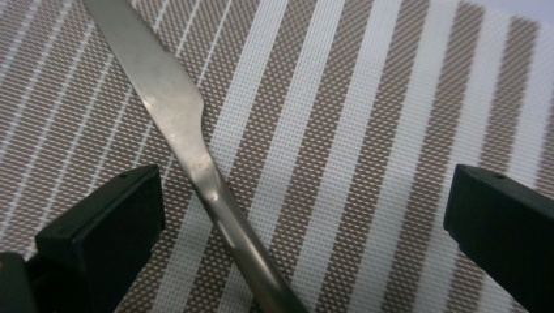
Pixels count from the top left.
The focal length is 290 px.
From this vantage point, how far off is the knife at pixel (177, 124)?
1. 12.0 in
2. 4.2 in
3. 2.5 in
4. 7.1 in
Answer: 2
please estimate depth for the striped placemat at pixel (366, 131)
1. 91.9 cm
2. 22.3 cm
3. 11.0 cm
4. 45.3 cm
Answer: 3
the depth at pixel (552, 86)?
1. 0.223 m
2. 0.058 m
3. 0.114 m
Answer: 3
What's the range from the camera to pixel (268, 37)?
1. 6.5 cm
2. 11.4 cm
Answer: 2
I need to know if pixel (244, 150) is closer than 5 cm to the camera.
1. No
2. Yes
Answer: 1
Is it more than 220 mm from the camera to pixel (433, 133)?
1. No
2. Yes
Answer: 1
